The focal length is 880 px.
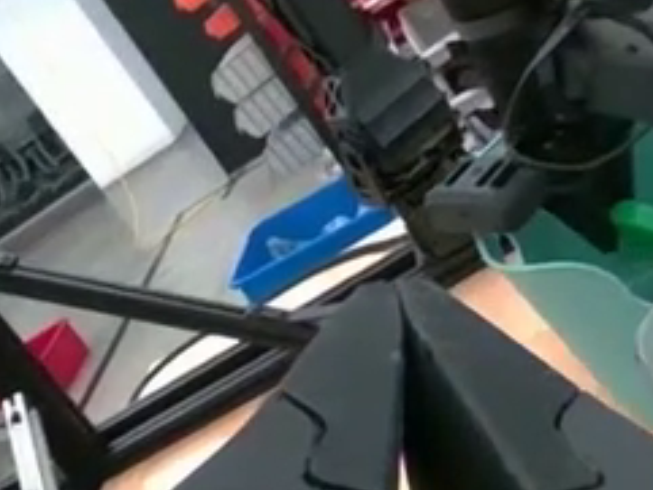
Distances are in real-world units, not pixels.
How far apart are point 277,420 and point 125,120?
5.217 meters

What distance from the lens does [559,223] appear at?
1.489 feet

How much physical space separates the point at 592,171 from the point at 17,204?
5.147m

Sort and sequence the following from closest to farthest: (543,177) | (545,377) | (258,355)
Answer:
(545,377) → (543,177) → (258,355)

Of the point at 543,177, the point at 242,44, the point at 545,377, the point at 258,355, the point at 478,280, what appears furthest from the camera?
the point at 242,44

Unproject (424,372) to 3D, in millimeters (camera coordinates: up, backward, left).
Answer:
(-12, -86, -9)

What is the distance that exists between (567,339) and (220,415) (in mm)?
382

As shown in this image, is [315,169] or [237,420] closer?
[237,420]

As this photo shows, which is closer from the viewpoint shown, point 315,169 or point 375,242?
point 375,242

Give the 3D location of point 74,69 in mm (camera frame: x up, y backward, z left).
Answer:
(1028, -4991, 1471)

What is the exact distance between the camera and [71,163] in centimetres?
513.5

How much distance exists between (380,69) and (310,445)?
22.29 inches

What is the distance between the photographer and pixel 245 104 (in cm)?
272.8

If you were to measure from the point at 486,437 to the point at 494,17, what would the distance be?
0.366 m

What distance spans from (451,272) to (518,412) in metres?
0.607

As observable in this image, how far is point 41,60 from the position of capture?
4.963m

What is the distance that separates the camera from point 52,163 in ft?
16.825

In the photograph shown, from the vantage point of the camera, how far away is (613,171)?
453 mm

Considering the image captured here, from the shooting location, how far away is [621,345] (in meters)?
0.386

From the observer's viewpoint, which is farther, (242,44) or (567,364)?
(242,44)

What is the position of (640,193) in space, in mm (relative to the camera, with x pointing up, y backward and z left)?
(31, -509, -182)

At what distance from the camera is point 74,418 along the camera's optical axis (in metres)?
0.735

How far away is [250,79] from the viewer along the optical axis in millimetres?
2706
